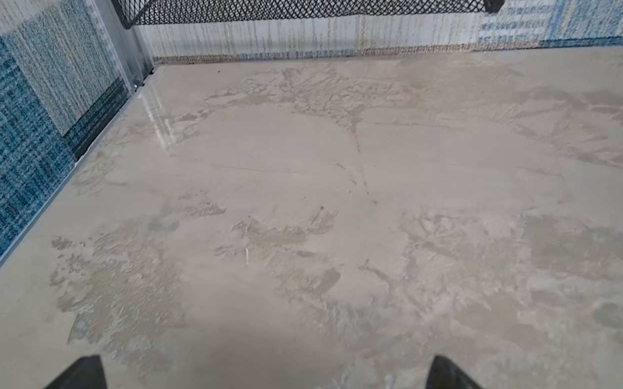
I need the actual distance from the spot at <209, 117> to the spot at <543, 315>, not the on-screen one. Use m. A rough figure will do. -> 0.29 meters
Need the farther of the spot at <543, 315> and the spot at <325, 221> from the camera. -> The spot at <325, 221>
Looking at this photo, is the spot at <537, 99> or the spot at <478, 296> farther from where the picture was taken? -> The spot at <537, 99>
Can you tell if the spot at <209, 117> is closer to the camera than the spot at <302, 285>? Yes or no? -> No
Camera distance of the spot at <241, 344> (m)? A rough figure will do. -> 0.19 meters
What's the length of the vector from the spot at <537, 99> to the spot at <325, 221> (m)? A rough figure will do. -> 0.22 meters
